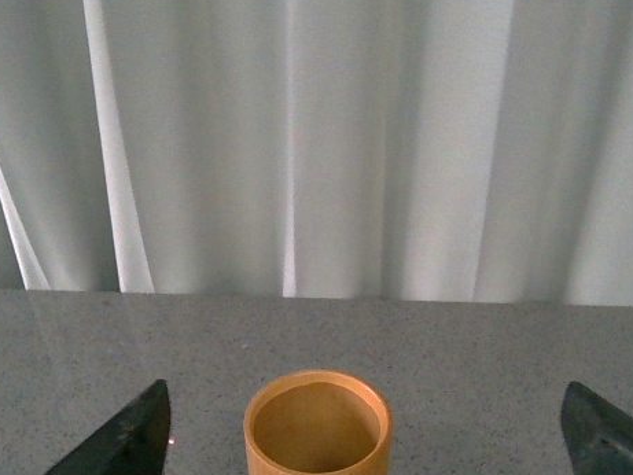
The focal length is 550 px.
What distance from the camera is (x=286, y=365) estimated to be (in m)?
0.549

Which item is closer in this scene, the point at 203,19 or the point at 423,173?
the point at 203,19

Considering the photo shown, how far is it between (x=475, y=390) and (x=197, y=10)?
1.478 feet

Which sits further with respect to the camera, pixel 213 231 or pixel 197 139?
pixel 213 231

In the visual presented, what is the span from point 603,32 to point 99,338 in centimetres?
60.1

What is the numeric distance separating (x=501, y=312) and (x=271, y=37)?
0.396m

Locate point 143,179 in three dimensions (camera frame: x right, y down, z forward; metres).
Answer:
(-0.187, -0.063, 0.594)

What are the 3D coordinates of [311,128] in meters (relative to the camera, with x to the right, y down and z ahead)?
(-0.006, -0.110, 0.564)

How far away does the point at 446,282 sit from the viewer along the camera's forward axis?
0.647 metres

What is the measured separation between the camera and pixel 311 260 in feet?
2.100

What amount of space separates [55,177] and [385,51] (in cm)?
38.4

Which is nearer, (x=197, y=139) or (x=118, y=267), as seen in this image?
(x=197, y=139)

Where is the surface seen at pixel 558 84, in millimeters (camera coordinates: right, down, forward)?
(237, -149, 545)

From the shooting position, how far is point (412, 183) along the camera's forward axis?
1.989 ft

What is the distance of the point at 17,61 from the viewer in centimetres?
54.2

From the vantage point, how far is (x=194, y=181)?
0.613 metres

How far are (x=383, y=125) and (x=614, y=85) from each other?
22.9cm

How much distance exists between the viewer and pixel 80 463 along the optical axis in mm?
73

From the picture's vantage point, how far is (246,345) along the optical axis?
0.581 meters

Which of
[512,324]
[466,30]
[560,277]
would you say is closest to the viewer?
[466,30]

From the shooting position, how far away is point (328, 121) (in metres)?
0.563

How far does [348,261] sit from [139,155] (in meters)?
0.260

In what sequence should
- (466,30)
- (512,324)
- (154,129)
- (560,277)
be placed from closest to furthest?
1. (466,30)
2. (154,129)
3. (512,324)
4. (560,277)
